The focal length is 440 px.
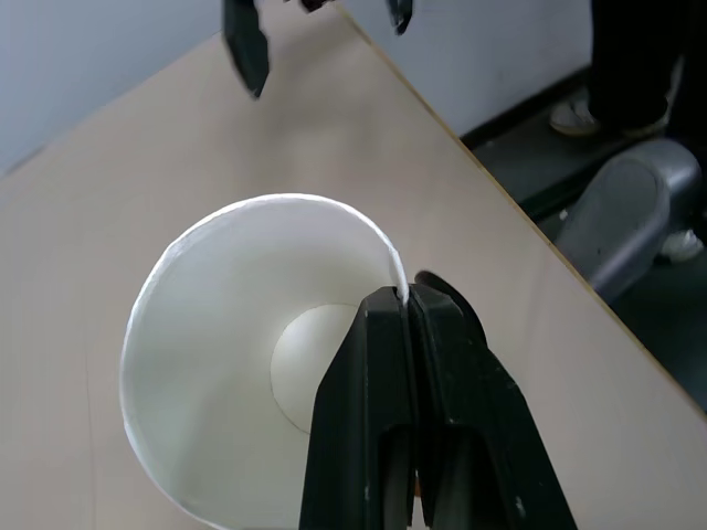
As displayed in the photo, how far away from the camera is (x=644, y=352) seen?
25.4cm

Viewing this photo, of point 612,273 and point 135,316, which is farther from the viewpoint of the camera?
point 612,273

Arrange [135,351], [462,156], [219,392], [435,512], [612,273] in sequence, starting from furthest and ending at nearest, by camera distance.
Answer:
1. [612,273]
2. [462,156]
3. [219,392]
4. [135,351]
5. [435,512]

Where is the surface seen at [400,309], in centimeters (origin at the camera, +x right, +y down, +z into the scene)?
(0.8, 0.8, 7.7)

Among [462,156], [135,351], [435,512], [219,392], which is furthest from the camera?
[462,156]

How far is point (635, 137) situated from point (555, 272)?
94.2 centimetres

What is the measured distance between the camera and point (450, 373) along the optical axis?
2.48 inches

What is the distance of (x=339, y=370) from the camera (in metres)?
0.067

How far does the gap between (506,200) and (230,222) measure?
0.874ft

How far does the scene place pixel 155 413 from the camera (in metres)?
0.097

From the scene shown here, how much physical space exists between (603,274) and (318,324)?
404mm

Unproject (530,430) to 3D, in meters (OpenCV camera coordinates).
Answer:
(0.024, 0.022, 0.059)

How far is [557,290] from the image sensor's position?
0.931ft

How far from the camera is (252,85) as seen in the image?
0.690 ft

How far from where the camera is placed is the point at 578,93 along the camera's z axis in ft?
3.577

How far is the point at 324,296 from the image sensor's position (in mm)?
150

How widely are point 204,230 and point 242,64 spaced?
141 millimetres

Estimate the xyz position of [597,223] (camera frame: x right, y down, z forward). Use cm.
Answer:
(24.9, -4.4, 44.1)

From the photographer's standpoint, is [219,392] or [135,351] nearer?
[135,351]

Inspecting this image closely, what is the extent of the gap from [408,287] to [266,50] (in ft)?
0.649

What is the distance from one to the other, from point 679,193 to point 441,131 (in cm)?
21.5

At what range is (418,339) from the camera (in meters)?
0.072
